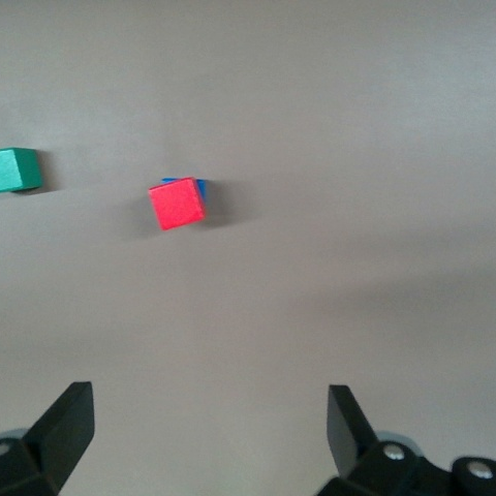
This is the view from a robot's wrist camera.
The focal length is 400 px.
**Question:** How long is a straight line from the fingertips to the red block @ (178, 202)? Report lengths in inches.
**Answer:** 12.0

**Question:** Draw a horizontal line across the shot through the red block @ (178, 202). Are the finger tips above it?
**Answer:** no

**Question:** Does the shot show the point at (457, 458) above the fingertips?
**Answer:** no

